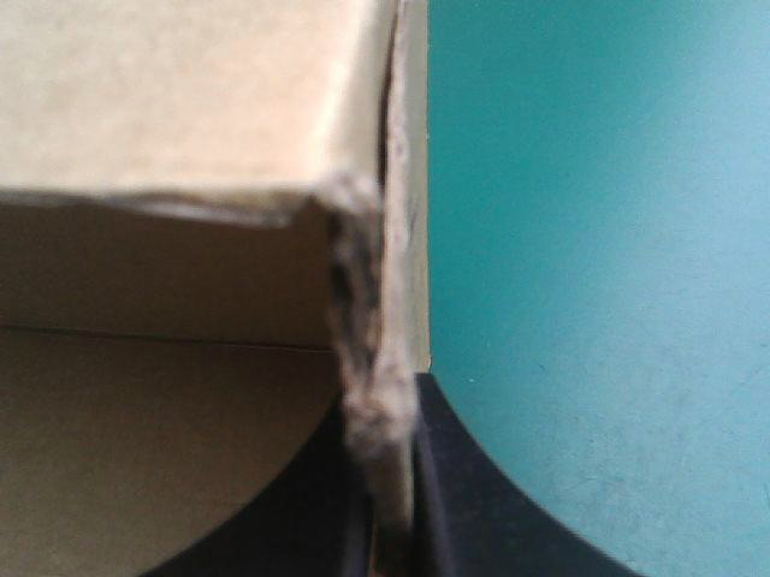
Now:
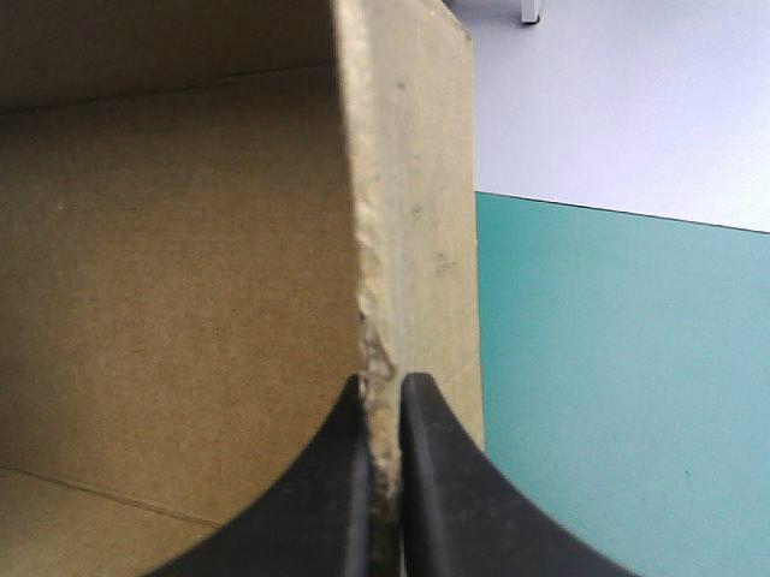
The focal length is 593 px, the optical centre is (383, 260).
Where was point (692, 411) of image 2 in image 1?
out of view
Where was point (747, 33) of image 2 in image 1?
out of view
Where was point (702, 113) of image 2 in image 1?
out of view
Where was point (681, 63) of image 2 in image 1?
out of view
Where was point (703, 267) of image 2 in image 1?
out of view
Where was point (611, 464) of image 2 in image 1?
out of view
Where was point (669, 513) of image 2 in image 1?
out of view
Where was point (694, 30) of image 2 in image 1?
out of view
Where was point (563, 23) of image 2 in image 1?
out of view
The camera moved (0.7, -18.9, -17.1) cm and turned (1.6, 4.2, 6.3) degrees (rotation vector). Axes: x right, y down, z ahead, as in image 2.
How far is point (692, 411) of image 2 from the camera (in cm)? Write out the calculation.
Same point in image 1: out of view, so can't triangulate
Estimated depth ≈ 42.8 cm
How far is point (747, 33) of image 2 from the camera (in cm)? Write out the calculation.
Same point in image 1: out of view, so can't triangulate
Estimated depth ≈ 183.6 cm
